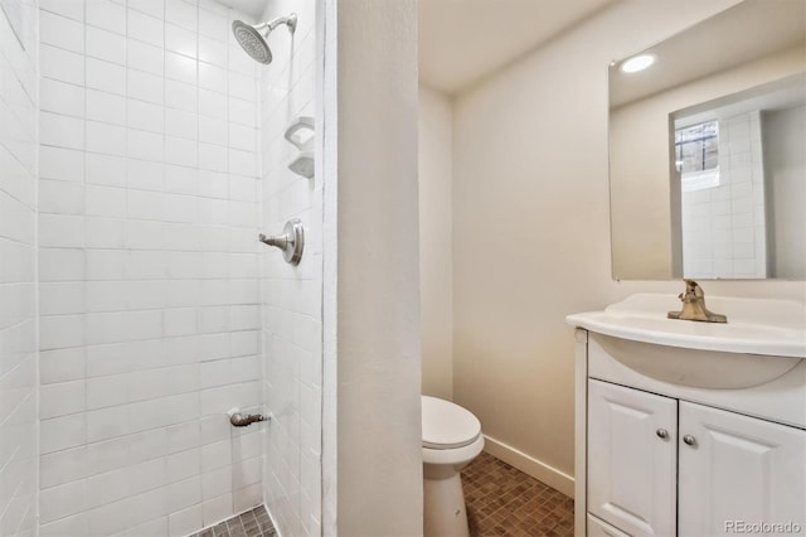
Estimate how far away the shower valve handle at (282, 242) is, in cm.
96.2
